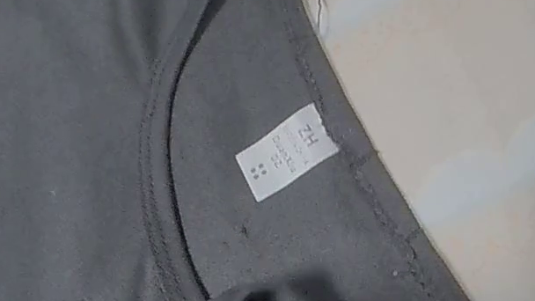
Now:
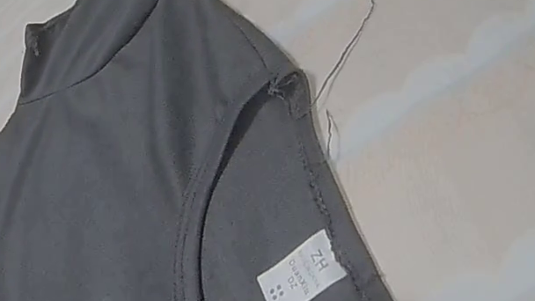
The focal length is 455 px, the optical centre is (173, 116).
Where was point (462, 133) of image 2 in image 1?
[464, 12]
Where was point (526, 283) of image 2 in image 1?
[534, 165]
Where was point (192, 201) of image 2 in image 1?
[160, 77]
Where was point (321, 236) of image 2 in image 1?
[309, 110]
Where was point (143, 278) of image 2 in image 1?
[102, 161]
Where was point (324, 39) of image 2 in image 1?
out of view
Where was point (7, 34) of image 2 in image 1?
out of view
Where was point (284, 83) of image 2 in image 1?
out of view
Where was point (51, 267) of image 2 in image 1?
out of view
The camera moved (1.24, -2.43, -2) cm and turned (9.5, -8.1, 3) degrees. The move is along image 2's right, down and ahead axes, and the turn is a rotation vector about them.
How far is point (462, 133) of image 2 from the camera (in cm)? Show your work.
Match in image 1: (464, 12)
Lens distortion: too large to triangulate
Estimated depth ≈ 14.3 cm
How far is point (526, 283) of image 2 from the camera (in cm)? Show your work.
Match in image 1: (534, 165)
Lens distortion: too large to triangulate
Estimated depth ≈ 10.7 cm
